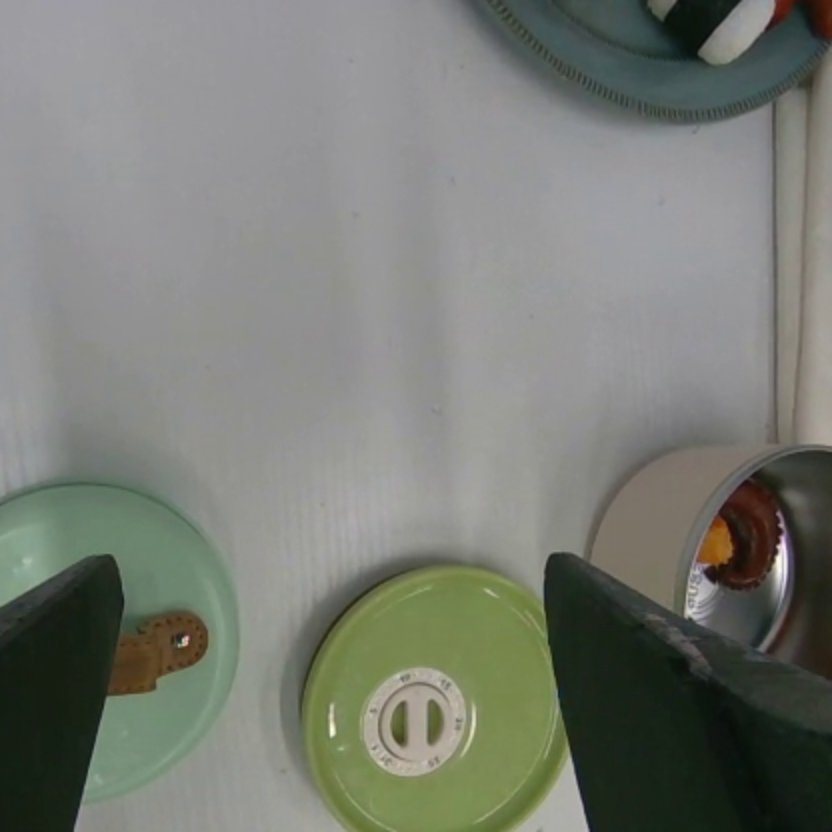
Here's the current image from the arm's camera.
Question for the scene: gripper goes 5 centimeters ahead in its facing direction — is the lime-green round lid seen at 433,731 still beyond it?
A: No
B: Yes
A: No
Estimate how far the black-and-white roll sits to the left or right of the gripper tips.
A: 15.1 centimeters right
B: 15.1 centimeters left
A: 15.1 centimeters right
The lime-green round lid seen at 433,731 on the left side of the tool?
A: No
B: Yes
A: No
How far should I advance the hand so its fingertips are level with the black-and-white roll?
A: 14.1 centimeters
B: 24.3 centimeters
B: 24.3 centimeters
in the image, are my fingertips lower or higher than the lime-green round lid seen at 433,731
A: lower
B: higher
B: higher
